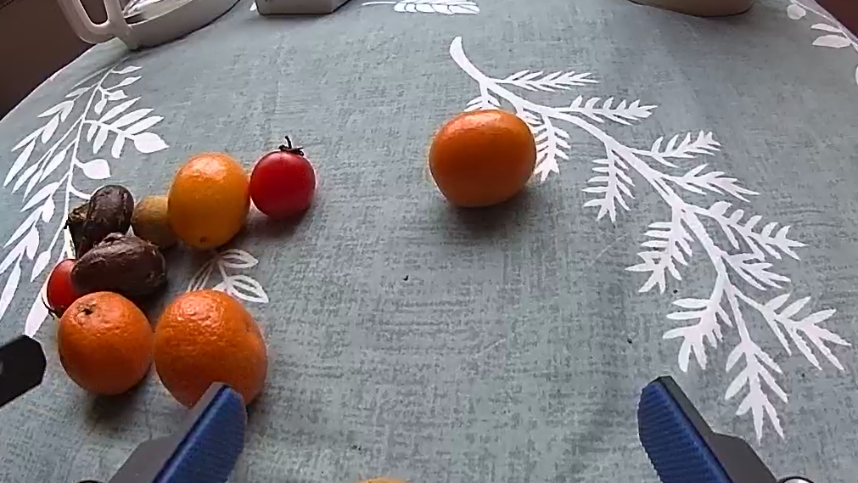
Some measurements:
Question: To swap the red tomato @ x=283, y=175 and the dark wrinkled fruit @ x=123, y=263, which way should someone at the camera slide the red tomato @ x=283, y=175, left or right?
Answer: left

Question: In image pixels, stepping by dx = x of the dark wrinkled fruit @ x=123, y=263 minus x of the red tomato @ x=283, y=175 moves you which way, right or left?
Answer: left

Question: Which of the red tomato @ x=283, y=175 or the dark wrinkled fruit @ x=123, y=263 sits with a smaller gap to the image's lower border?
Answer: the dark wrinkled fruit

